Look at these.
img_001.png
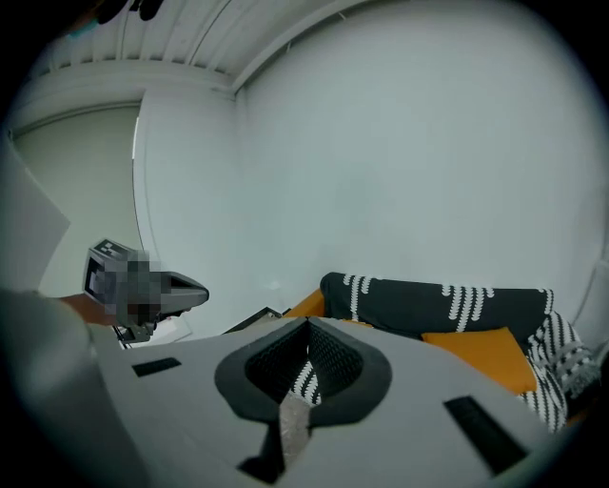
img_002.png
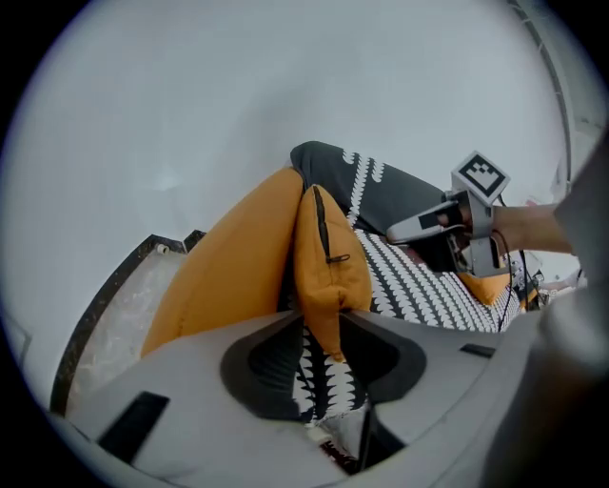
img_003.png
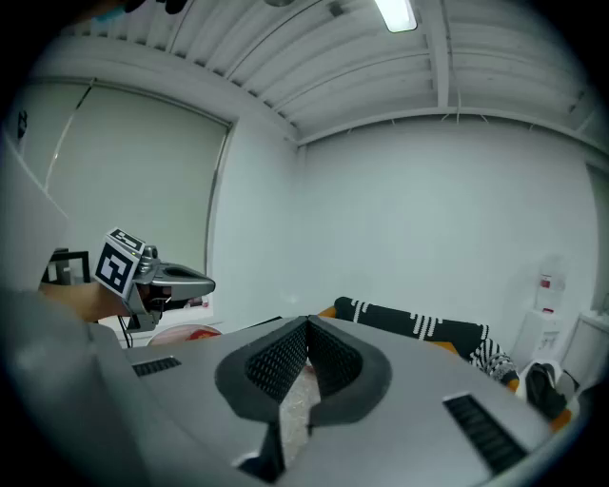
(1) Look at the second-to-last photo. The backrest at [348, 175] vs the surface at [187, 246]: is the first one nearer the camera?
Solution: Yep
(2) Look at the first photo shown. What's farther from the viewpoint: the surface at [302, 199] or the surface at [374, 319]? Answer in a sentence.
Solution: Of the two, the surface at [302, 199] and the surface at [374, 319], the farther is the surface at [302, 199].
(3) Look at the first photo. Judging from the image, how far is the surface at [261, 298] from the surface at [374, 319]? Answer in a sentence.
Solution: The segment joining the surface at [261, 298] and the surface at [374, 319] has a length of 1.177 m.
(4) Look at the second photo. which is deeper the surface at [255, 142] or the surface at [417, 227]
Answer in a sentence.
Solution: Out of the surface at [255, 142] and the surface at [417, 227], the one further from the camera is the surface at [255, 142].
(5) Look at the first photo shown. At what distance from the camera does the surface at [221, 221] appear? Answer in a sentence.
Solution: Relative to the camera, the surface at [221, 221] sits at a depth of 1.165 m.
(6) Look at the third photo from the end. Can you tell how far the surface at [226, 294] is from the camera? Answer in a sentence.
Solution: Seen from the camera, the surface at [226, 294] lies at a depth of 1.209 m.
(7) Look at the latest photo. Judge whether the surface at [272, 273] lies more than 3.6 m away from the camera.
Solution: Nope
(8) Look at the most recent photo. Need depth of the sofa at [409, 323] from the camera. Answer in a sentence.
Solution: As far as I can tell, the sofa at [409, 323] is 1.014 m from the camera.
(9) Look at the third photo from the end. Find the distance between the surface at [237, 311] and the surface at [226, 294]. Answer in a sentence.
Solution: The 3D distance between the surface at [237, 311] and the surface at [226, 294] comes to 0.216 m.
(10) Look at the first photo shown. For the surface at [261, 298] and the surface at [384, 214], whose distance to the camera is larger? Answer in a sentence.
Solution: For the surface at [261, 298] versus the surface at [384, 214], the deeper object is the surface at [261, 298].
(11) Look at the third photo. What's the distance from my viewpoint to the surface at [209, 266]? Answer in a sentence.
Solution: As far as I can tell, the surface at [209, 266] is 1.224 m from the camera.
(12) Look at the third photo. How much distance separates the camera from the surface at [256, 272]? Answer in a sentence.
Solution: From where the picture was taken, the surface at [256, 272] is about 1.577 m away.
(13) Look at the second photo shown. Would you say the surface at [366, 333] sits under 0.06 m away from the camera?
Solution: Nope
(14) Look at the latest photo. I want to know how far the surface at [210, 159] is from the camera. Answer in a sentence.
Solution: The surface at [210, 159] is at a depth of 1.206 m.
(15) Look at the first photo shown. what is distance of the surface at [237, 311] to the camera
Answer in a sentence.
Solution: From where the picture was taken, the surface at [237, 311] is about 1.288 m away.
